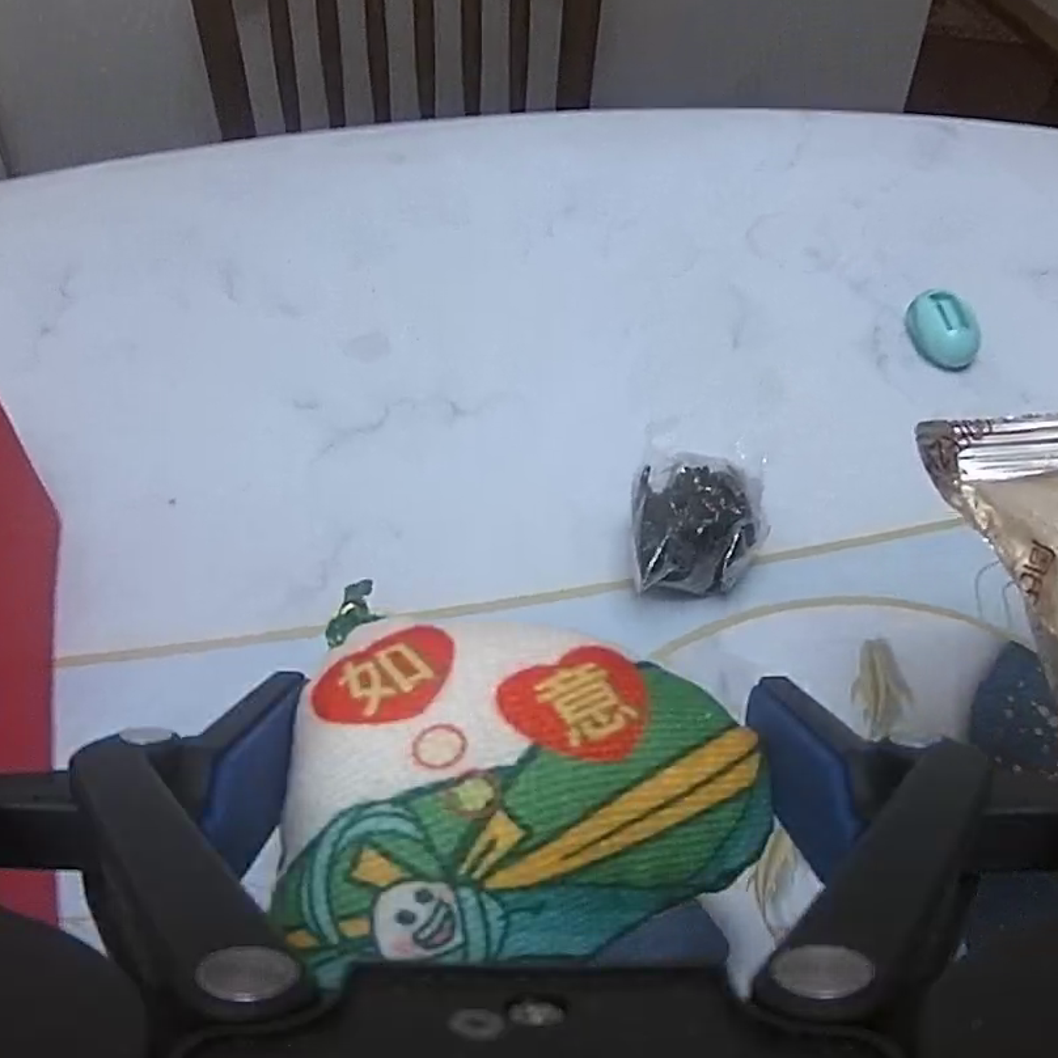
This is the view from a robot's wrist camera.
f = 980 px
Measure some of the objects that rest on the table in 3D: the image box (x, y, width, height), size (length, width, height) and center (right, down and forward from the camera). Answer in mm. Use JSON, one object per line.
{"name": "clear bag of black items", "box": [632, 454, 135, 142], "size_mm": [50, 43, 26], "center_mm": [57, 3, 331]}

